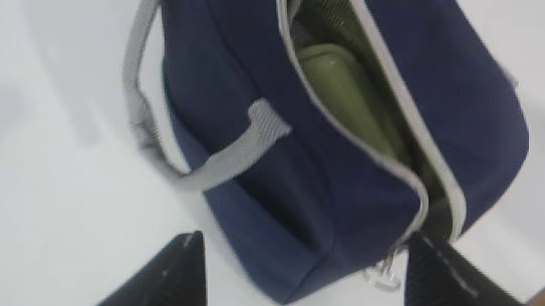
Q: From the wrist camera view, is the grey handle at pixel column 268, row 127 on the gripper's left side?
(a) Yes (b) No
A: (a)
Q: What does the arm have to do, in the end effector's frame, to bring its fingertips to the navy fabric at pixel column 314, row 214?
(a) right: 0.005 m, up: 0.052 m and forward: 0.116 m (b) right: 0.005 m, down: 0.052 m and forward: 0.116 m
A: (b)
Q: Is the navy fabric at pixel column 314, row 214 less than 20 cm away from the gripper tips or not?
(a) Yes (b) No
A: (a)
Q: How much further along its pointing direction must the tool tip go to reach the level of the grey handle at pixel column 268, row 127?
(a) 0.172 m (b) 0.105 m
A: (b)
